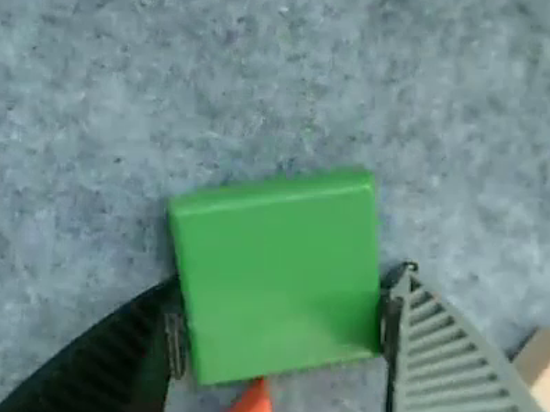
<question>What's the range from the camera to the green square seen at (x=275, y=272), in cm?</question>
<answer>11.0cm</answer>
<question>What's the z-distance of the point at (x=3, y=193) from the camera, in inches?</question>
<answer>4.3in</answer>
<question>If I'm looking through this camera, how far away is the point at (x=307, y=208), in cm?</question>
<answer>10.7cm</answer>
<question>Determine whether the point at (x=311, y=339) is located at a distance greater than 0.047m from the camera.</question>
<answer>yes</answer>
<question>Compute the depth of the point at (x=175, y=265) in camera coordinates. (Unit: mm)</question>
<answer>116mm</answer>
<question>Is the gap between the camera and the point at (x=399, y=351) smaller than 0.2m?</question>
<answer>yes</answer>
